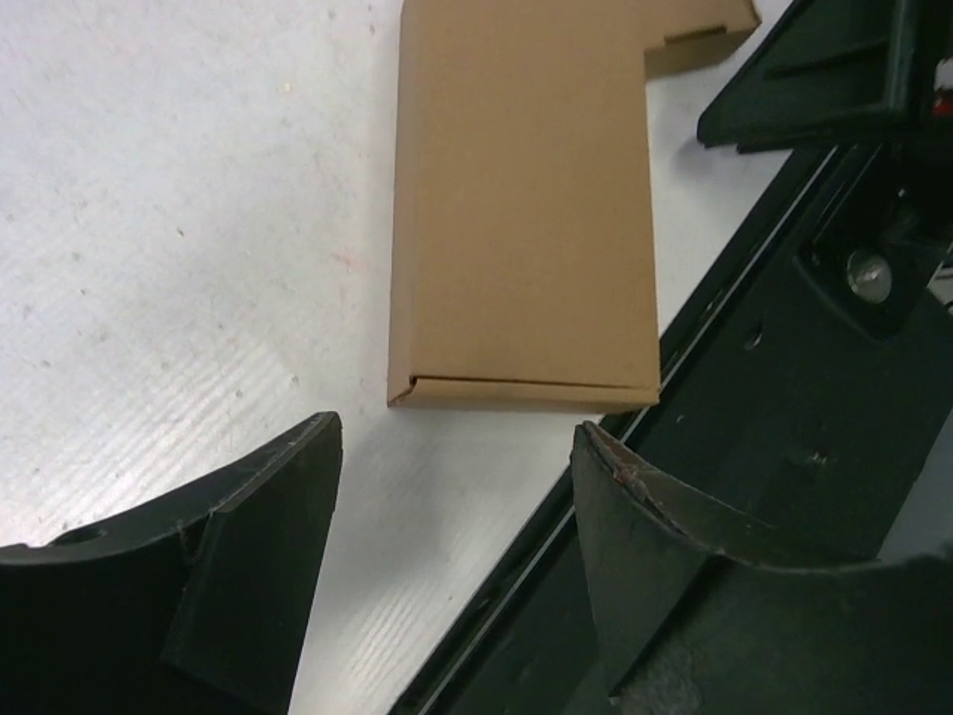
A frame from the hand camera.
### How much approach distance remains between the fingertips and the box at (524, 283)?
6.9 cm

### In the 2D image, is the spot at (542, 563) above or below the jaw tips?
below

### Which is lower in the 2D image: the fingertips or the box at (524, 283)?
the fingertips

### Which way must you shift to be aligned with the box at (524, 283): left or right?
right

